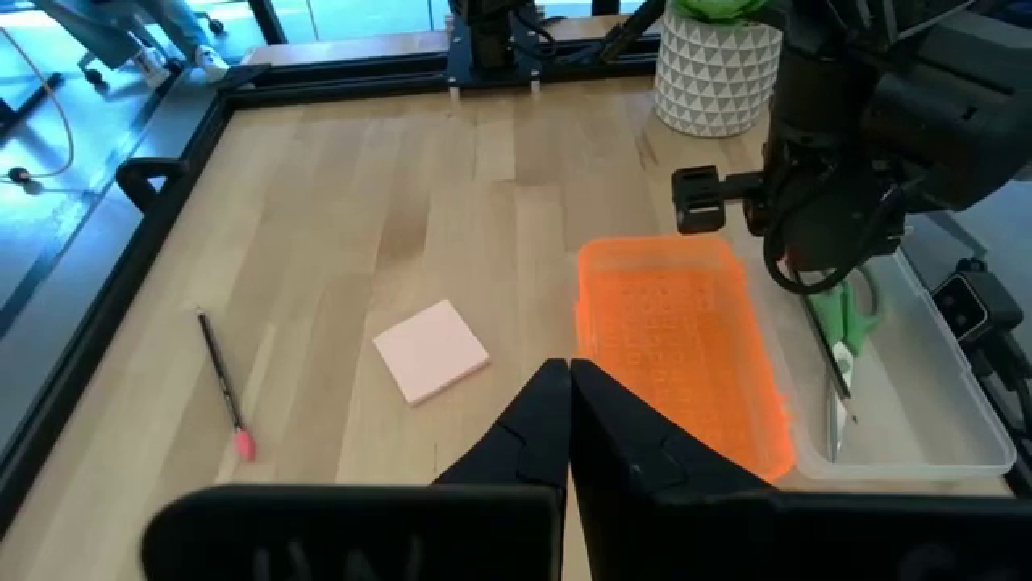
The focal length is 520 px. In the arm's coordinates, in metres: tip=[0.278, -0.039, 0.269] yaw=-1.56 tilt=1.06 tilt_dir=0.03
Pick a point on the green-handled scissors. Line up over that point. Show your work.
Green-handled scissors: at (847, 323)
Spot straight below the gripper: below the image
Offset right in the image ≈ 0.244 m
Offset up in the image ≈ 0.202 m
Image right, in the arm's axes = (cos(yaw), sin(yaw)) = (cos(-1.56), sin(-1.56)) = (0.011, -1.000)
Image up, in the arm's axes = (-sin(yaw), cos(yaw)) = (1.000, 0.011)
Move = offset right × image right + offset up × image up = 0.244 × (0.011, -1.000) + 0.202 × (1.000, 0.011) = (0.205, -0.242) m
Target = tip + move = (0.278, -0.039) + (0.205, -0.242) = (0.483, -0.281) m
Length of the move = √(0.205² + (-0.242)²) = 0.317 m
Already lined up (within 0.02 m)? 0.317 ≥ 0.02, so no
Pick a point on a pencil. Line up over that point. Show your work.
Pencil: at (245, 443)
Spot straight below the gripper: below the image
Offset right in the image ≈ -0.241 m
Offset up in the image ≈ 0.122 m
Image right, in the arm's axes = (cos(yaw), sin(yaw)) = (cos(-1.56), sin(-1.56)) = (0.011, -1.000)
Image up, in the arm's axes = (-sin(yaw), cos(yaw)) = (1.000, 0.011)
Move = offset right × image right + offset up × image up = -0.241 × (0.011, -1.000) + 0.122 × (1.000, 0.011) = (0.119, 0.242) m
Target = tip + move = (0.278, -0.039) + (0.119, 0.242) = (0.397, 0.203) m
Length of the move = √(0.119² + 0.242²) = 0.270 m
Already lined up (within 0.02 m)? 0.270 ≥ 0.02, so no
